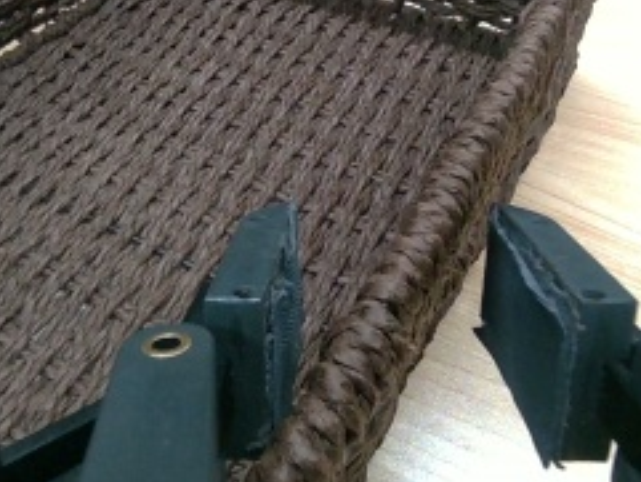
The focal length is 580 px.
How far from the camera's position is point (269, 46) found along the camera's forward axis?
0.954 feet

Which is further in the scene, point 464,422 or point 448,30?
point 448,30

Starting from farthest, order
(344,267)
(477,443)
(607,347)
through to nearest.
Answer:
(344,267)
(477,443)
(607,347)

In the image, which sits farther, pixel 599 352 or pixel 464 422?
pixel 464 422

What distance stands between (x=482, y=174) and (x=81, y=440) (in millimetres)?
82

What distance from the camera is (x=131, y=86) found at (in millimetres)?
281

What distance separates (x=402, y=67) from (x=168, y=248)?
5.52 inches

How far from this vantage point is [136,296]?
0.213 meters

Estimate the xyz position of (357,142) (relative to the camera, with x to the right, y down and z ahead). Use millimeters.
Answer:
(17, -43, 249)

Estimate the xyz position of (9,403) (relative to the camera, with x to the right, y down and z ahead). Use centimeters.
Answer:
(-10.0, 5.2, 19.3)

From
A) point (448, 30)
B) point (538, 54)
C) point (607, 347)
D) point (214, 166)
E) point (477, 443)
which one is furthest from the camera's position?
point (448, 30)

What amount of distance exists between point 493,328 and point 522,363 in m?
0.011

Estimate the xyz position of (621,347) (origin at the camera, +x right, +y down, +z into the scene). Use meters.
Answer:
(0.037, 0.013, 0.070)

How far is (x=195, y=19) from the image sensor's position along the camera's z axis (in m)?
0.309

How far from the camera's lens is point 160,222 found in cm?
23.2

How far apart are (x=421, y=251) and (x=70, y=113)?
0.764ft

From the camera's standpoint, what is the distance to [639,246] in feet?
0.743

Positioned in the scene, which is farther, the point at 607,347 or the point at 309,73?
the point at 309,73

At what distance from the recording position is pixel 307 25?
0.300m

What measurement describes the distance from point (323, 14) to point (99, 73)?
0.389ft

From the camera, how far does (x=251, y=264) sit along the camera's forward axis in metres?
0.082

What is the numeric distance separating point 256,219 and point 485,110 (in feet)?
0.191

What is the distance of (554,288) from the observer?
7.6 centimetres
